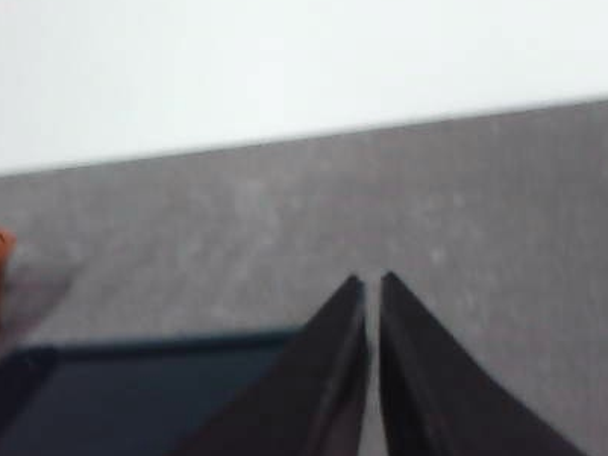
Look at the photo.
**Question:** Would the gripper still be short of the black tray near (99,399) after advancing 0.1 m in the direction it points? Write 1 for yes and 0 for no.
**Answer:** 1

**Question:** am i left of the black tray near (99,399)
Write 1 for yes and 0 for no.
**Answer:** 0

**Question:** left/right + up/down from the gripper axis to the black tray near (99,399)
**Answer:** left 0.168 m, down 0.239 m

